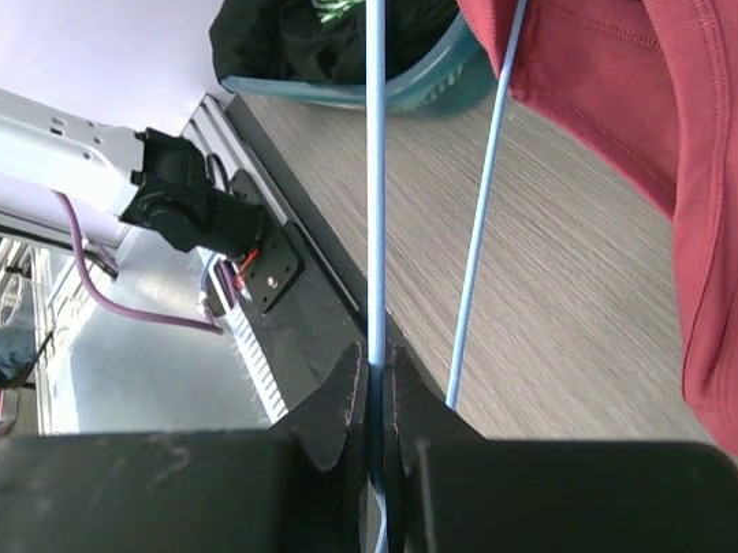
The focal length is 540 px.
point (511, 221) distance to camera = 37.4 cm
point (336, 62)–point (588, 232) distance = 21.1 cm
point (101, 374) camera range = 76.9 cm
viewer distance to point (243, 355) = 54.4 cm
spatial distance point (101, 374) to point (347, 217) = 49.2 cm
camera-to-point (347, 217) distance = 49.7 cm
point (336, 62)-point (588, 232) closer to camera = Point (588, 232)
